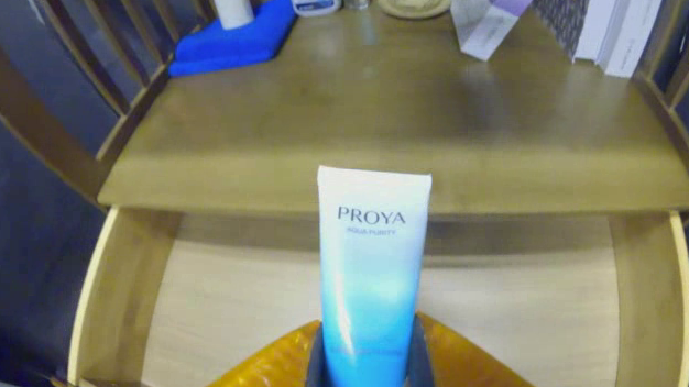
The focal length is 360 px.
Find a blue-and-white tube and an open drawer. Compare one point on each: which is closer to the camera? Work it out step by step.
Blue-and-white tube: pixel (371, 298), depth ~ 12.1 cm
Open drawer: pixel (208, 298), depth ~ 30.9 cm
Comparison: 12.1 < 30.9
Answer: blue-and-white tube
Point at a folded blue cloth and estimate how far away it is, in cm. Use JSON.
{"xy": [232, 47], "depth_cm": 34.1}
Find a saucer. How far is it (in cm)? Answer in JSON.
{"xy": [422, 14], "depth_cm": 35.5}
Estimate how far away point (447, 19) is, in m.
0.370
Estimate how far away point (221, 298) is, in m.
0.309
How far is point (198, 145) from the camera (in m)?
0.283
